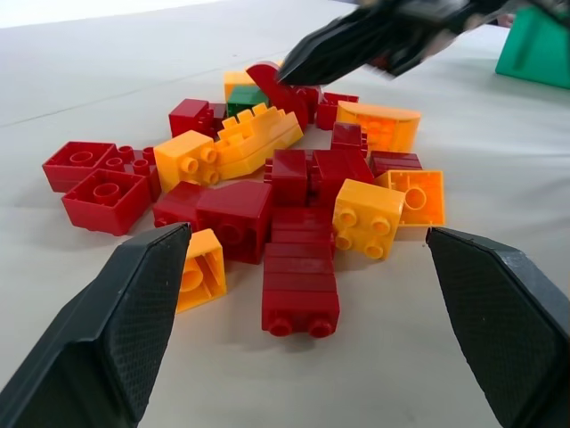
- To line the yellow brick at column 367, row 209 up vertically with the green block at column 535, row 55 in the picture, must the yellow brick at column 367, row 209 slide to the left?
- No.
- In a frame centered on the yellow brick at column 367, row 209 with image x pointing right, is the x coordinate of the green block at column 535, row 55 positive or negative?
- Positive.
